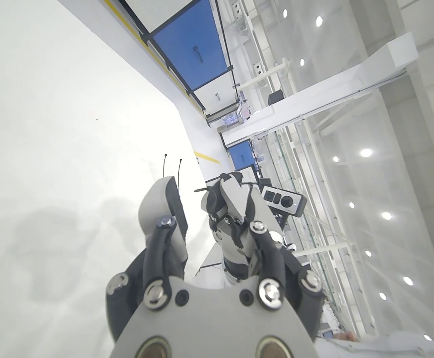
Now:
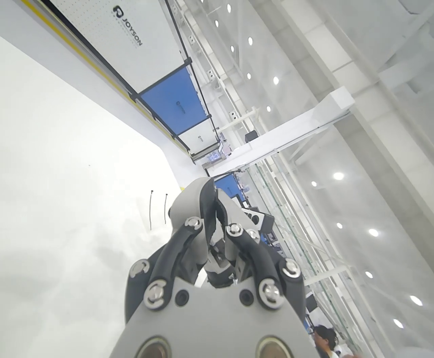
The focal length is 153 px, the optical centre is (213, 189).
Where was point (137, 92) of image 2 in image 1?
[149, 31]
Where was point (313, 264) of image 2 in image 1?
[315, 237]
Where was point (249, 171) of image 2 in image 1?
[266, 138]
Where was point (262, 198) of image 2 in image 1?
[276, 170]
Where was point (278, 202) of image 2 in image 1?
[292, 175]
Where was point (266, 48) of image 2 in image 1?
out of view
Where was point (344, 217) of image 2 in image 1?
[359, 197]
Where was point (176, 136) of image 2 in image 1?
[192, 91]
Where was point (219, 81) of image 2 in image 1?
[246, 20]
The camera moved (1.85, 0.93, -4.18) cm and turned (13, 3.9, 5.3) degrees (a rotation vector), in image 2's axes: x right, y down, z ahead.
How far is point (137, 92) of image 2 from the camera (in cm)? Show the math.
In image 1: (149, 31)
Lens distortion: small
Without the rotation = (149, 31) rotated by (-13, -3.9, -5.3) degrees = (138, 92)
Parallax in x = 138 − 137 = 1 px, too small to triangulate
Estimated depth ≈ 199.4 cm
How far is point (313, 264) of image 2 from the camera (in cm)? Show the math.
In image 1: (315, 237)
Lens distortion: small
Without the rotation = (315, 237) rotated by (-13, -3.9, -5.3) degrees = (315, 265)
Parallax in x = 315 − 313 = 2 px, too small to triangulate
Estimated depth ≈ 466.2 cm
